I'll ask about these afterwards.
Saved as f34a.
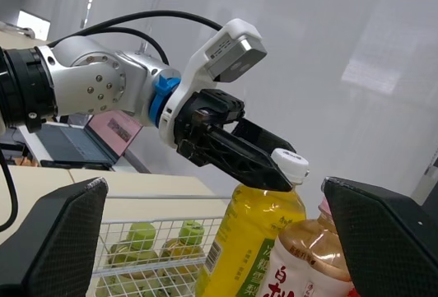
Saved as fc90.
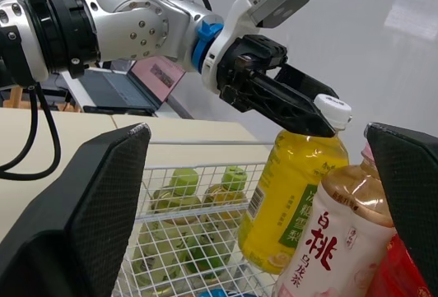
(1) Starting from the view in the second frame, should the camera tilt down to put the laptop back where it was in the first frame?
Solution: No
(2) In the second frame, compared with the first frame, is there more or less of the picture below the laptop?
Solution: More
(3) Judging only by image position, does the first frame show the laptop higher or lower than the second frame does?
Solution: Lower
